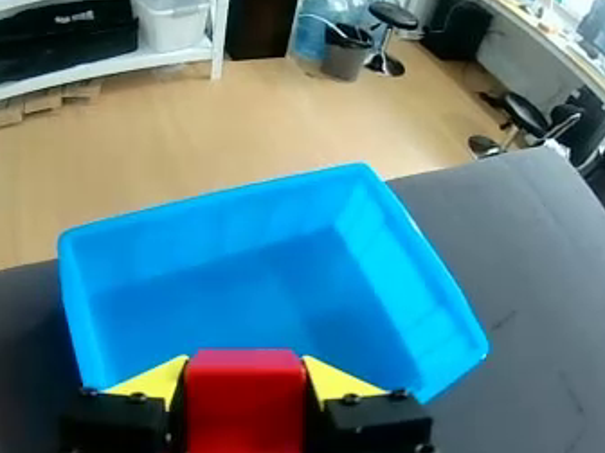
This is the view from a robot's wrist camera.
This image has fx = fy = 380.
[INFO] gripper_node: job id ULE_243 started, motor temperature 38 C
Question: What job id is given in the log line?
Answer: ULE_243

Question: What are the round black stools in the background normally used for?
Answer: sitting on

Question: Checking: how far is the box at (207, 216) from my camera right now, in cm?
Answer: 23

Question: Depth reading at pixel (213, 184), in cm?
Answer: 127

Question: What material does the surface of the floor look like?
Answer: light wood

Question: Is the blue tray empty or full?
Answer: empty

